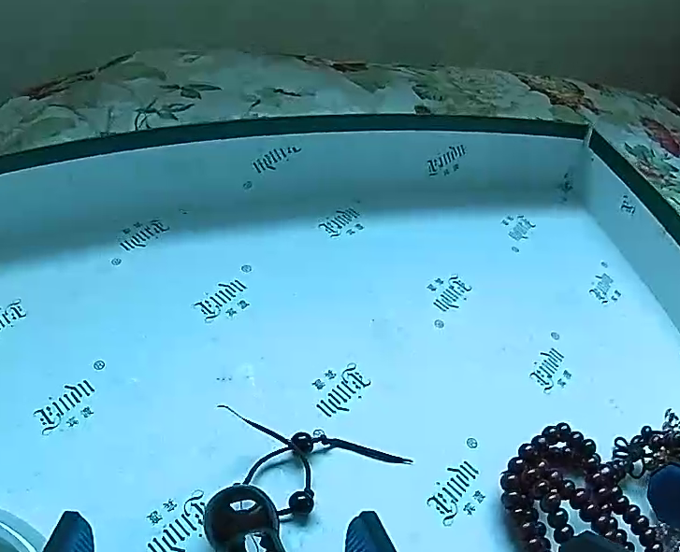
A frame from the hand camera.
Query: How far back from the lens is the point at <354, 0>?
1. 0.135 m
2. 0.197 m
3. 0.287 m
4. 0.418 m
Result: 4.
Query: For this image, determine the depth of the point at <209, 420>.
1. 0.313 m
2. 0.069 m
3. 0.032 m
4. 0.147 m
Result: 4.
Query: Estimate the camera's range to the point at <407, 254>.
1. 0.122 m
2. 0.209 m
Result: 2.
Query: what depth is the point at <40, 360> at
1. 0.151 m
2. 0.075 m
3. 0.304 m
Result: 1.
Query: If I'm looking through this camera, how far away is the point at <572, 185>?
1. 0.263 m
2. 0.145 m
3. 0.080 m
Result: 1.
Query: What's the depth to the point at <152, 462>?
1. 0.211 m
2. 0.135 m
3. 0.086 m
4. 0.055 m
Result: 2.
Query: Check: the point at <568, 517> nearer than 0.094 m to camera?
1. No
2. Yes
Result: 1.
